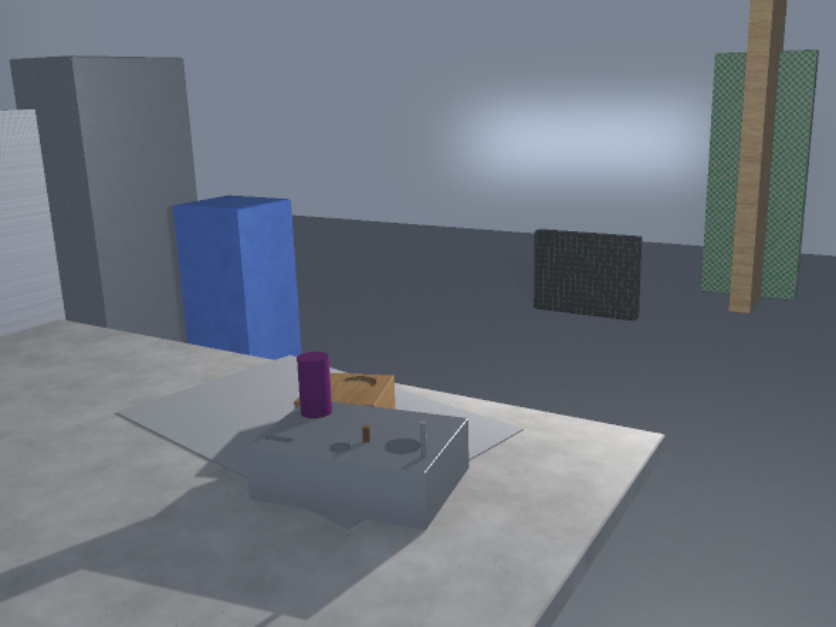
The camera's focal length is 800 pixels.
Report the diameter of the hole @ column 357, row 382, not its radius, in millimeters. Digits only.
49
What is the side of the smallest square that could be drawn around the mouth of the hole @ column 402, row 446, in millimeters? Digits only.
38
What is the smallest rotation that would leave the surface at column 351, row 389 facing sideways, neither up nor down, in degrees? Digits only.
85
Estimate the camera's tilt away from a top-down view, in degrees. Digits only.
74
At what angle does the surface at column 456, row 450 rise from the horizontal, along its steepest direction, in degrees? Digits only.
90
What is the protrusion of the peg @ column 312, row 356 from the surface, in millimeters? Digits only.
67
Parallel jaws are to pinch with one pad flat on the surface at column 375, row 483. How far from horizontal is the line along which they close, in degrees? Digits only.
0
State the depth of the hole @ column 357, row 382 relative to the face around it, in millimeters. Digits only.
4
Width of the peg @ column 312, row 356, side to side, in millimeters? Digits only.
36
